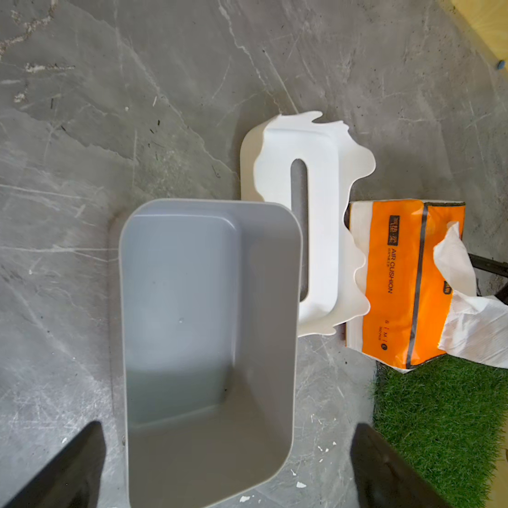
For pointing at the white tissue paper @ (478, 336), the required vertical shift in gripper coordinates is down.
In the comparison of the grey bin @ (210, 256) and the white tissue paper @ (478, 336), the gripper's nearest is the grey bin.
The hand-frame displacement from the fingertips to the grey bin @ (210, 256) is 1.1 cm left, 2.9 cm down and 19.0 cm forward.
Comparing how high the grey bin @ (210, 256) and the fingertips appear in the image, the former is higher.
